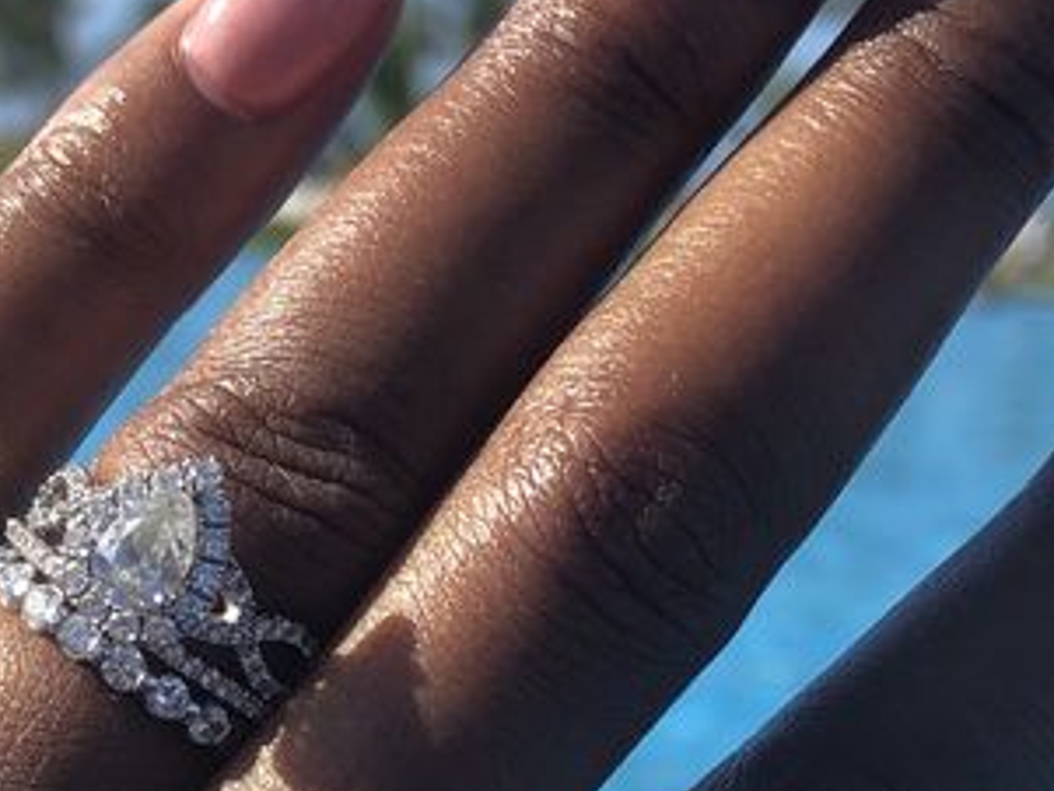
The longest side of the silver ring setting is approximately 2 cm.
